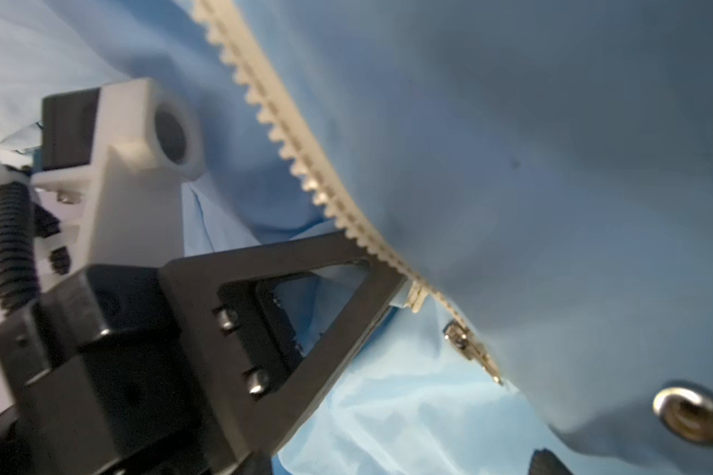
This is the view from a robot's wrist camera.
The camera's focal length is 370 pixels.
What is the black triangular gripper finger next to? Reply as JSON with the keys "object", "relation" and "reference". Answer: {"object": "black triangular gripper finger", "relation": "next to", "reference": "cream zipper teeth"}
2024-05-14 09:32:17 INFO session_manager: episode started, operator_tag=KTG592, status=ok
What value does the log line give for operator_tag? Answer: The log line gives operator_tag as KTG592.
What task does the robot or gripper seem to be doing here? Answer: It seems to be handling a zippered piece of fabric, perhaps to work its zipper.
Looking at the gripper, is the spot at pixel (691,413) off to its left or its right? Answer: right
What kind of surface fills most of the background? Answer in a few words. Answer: Light blue fabric
